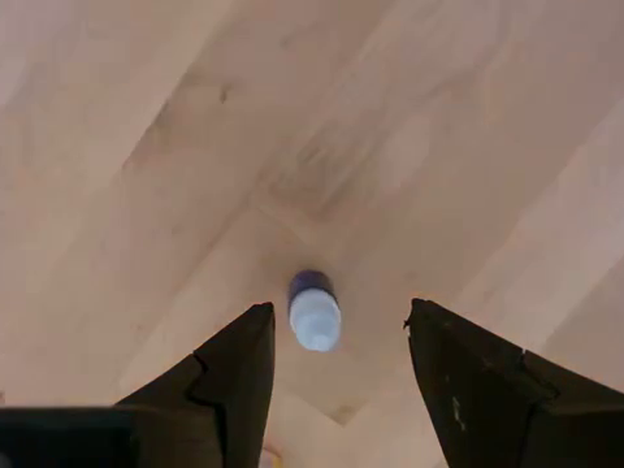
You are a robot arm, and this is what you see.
What is the distance between the camera and the surface at [239, 87]? No need to be exact.

about 161 millimetres

Range to the surface at [280, 138]? No need to be exact.

about 165 millimetres

What distance is the surface at [372, 242] from the camera at? No need to be exact.

about 175 millimetres

What distance is the surface at [20, 63] from the camera at? No need to be exact.

about 153 millimetres

Determine whether the surface at [449, 199] is located at a distance greater than 400 millimetres from the camera. Reply YES or NO.

NO

What distance separates the surface at [373, 46] from the camera? No need to be exact.

about 161 millimetres

What distance is there between the surface at [280, 138] and the surface at [373, 46]? No need to be exact.

about 50 millimetres

How far would I have to move to get from the surface at [449, 199] to the surface at [18, 445] in a straight line? No need to be exact.

about 165 millimetres

